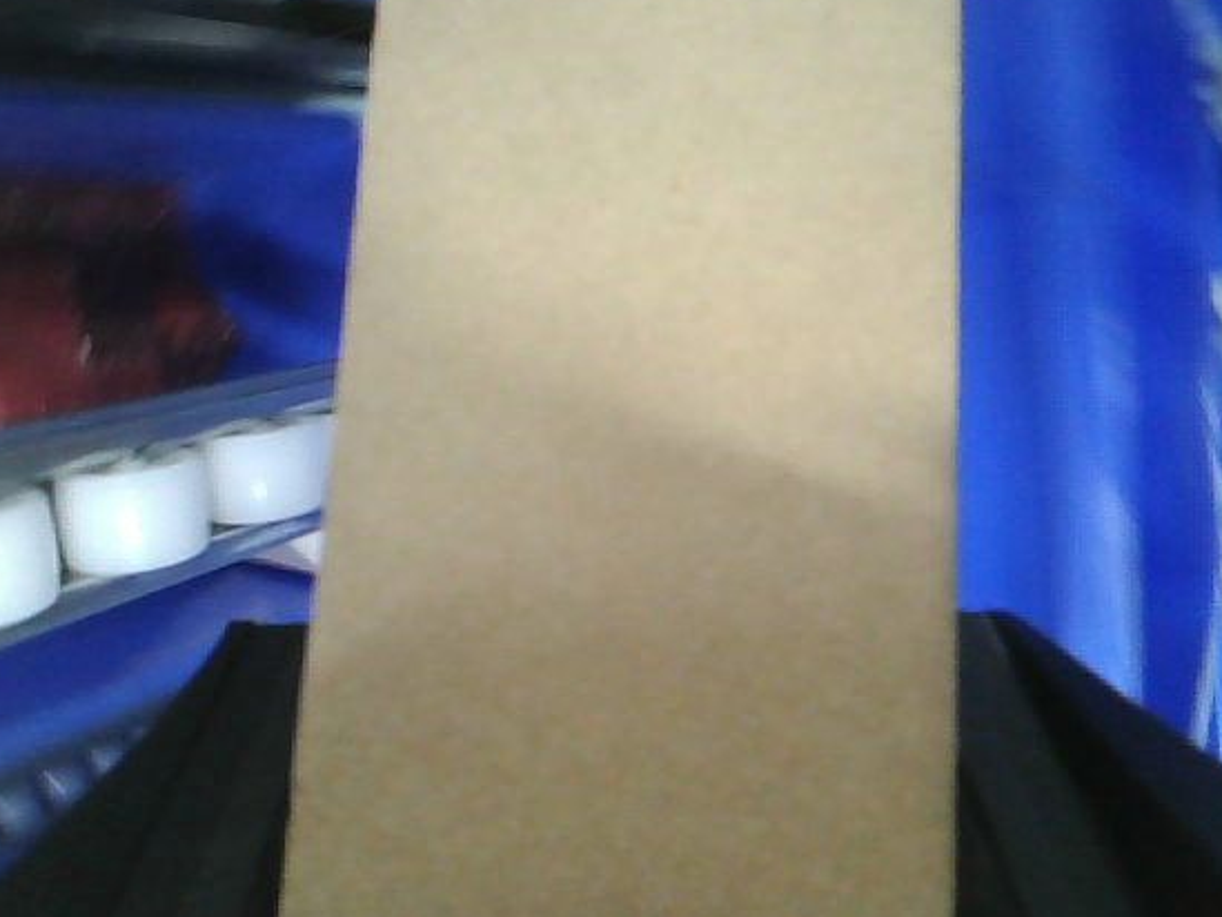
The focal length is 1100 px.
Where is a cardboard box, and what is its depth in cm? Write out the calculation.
Position in the image: (637, 452)
Edges: (339, 427), (955, 432)
Apparent size = √((955 - 339)² + (432 - 427)²) = 616 px
Real size ≈ 4.7 cm
Depth = focal length × real size / apparent size = 1100 × 4.7 / 616 = 8.4 cm
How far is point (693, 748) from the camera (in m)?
0.080
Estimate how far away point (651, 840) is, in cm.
7.9
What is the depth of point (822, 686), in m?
0.081
